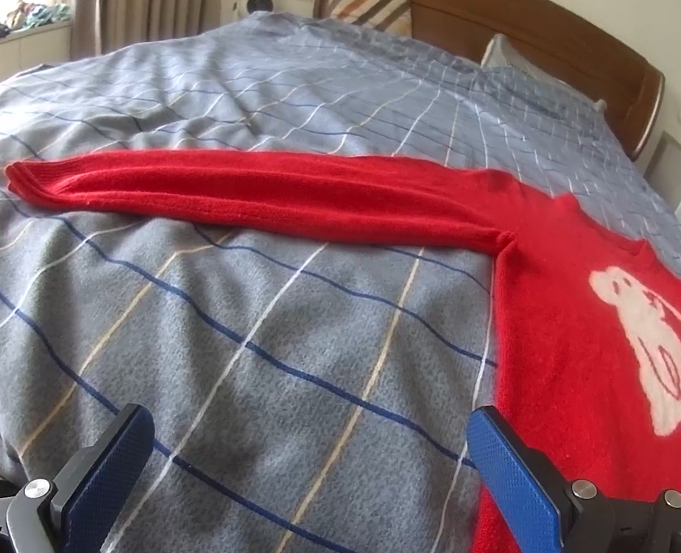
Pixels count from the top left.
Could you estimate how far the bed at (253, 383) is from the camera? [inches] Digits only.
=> 5.0
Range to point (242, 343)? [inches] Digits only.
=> 5.4
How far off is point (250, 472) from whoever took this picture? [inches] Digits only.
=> 4.3
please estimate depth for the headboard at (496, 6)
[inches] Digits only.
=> 51.9
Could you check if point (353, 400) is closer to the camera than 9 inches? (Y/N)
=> Y
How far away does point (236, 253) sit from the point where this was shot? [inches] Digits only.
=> 7.0
